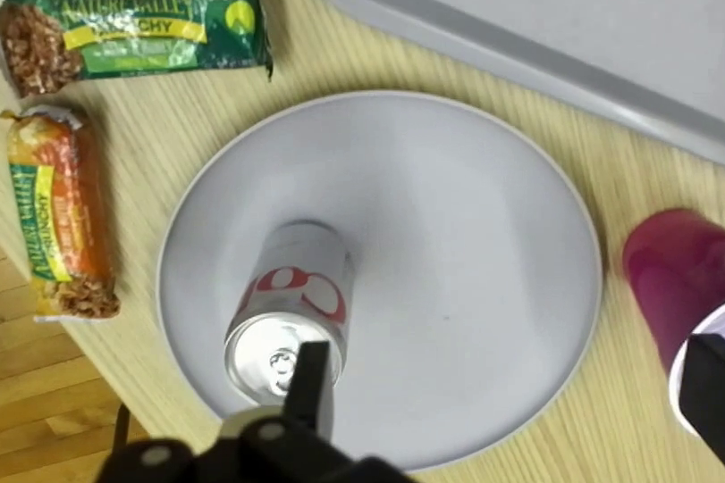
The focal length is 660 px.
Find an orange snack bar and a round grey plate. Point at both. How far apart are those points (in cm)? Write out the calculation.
Orange snack bar: pixel (52, 212), depth ≈ 33.9 cm
Round grey plate: pixel (469, 314), depth ≈ 40.9 cm
Difference in the image plane ≈ 23.2 cm
Depth difference = 40.9 − 33.9 = 7.0 cm
Distance = √(difference in the image plane² + depth difference²) = √(23.2² + 7.0²) = 24.2 cm
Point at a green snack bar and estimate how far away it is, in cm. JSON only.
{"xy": [147, 33], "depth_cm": 30.3}
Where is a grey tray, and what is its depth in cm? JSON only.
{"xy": [701, 56], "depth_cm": 33.5}
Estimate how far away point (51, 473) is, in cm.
150.2
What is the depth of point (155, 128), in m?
0.354
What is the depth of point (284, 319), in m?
0.288
